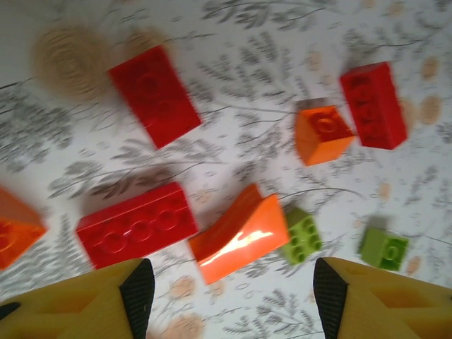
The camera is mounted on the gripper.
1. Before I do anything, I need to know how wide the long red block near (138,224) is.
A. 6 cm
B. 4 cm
B
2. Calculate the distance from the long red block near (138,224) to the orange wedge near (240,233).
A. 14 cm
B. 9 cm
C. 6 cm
C
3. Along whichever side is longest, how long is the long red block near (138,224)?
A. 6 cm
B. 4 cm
A
